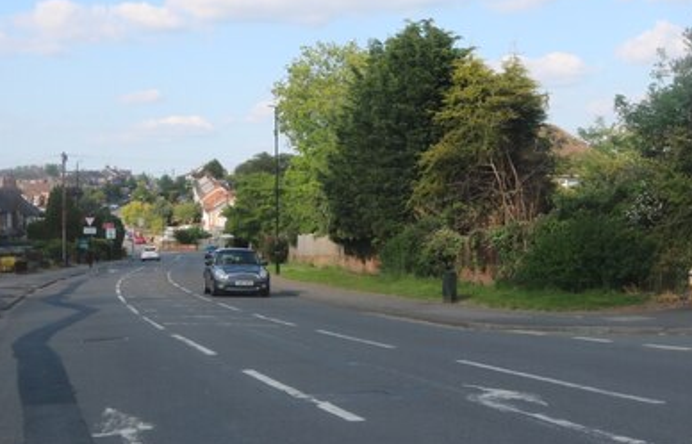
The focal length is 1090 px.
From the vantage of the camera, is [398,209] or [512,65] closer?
[512,65]

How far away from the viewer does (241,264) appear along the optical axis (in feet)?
132

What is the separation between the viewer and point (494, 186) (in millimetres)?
39554

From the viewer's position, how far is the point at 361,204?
49.3 meters

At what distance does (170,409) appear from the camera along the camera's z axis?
11.6m

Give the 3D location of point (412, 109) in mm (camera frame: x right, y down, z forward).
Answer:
(2773, -4657, 44879)

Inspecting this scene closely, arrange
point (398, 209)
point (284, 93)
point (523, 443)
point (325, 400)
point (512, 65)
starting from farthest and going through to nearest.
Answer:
point (284, 93)
point (398, 209)
point (512, 65)
point (325, 400)
point (523, 443)

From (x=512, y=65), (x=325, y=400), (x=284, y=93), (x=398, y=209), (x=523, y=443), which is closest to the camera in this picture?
(x=523, y=443)

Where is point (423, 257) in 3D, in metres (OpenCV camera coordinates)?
(2.88, 1.32, 40.44)

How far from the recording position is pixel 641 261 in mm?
28495

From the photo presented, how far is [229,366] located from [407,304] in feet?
57.5

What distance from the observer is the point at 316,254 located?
72.1 metres

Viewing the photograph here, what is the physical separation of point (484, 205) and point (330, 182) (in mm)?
14424

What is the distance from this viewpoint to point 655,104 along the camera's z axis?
96.8 ft

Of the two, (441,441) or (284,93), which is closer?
(441,441)

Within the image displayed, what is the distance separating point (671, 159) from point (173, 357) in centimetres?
1692

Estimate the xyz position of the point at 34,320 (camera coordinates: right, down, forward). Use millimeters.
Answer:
(-7960, 2503, 28025)

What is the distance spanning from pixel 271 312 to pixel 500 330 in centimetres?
857

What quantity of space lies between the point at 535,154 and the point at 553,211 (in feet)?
17.4

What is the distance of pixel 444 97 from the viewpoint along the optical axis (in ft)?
141

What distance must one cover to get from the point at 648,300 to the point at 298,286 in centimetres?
2291

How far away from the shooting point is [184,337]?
69.2 ft

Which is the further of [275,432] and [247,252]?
[247,252]
